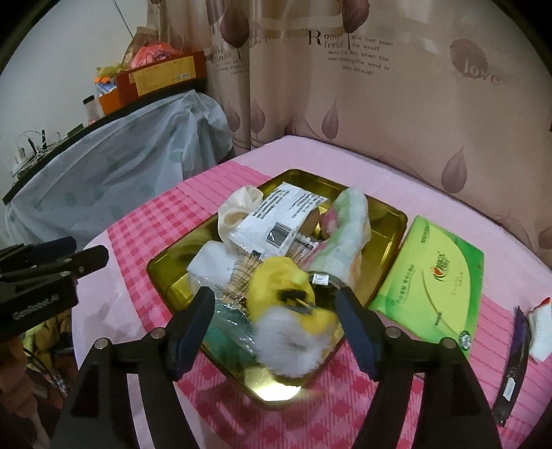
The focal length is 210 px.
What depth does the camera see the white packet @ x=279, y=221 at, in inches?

Roughly 7.7 inches from the viewpoint.

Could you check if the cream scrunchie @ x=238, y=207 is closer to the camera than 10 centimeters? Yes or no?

No.

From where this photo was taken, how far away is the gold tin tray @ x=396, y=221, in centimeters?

Roughly 22.1 centimeters from the viewpoint.

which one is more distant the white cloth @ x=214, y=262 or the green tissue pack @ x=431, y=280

My answer is the white cloth.

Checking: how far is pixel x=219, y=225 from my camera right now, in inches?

7.9 inches from the camera.

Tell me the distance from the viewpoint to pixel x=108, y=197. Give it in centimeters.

The depth is 59.7 centimeters.

